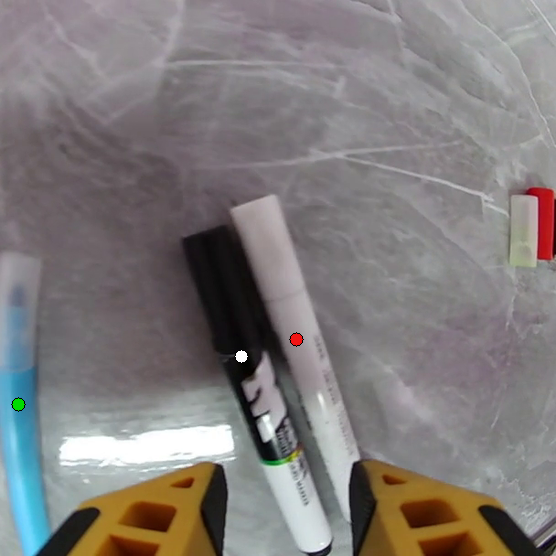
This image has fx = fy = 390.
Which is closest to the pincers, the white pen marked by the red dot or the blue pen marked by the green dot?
The white pen
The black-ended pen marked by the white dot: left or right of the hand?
Left
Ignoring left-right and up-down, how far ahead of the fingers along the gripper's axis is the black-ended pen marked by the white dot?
Roughly 35 millimetres
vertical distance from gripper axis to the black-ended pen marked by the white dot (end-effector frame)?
12 millimetres up
